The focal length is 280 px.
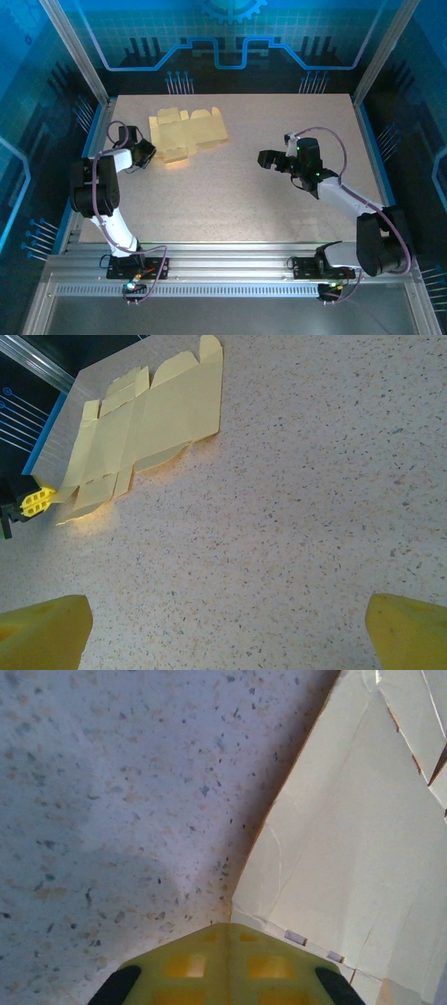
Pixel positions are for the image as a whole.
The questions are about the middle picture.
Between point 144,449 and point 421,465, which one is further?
point 144,449

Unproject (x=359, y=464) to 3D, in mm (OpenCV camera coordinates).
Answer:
(109, -30, 223)

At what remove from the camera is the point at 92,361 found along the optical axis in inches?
26.28

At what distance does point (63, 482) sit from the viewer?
511 millimetres

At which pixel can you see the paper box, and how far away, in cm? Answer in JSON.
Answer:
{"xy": [158, 421], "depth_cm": 41.0}

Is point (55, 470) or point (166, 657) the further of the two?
point (55, 470)

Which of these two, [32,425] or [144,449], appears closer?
[144,449]

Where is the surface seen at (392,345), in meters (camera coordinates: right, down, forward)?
(0.150, -0.140, 0.247)

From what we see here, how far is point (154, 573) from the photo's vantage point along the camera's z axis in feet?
0.98

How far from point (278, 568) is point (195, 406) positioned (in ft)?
0.81

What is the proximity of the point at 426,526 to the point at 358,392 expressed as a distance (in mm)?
132

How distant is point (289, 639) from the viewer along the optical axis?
0.20 metres

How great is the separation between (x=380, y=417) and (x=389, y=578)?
13.0 cm

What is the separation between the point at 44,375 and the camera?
0.71 meters

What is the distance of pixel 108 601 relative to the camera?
324 millimetres

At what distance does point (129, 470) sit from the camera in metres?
0.40

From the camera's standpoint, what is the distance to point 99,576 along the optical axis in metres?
0.35

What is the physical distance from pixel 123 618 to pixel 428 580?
11.06 inches
